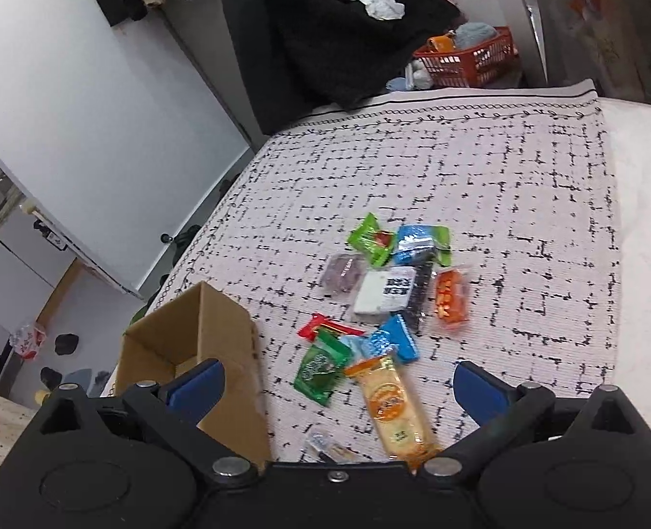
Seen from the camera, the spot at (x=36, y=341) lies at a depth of 1.80m.
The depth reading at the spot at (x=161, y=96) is 1.35m.
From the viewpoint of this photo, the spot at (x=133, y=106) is 1.26m away.
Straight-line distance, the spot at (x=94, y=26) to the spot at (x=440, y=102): 1.43m.
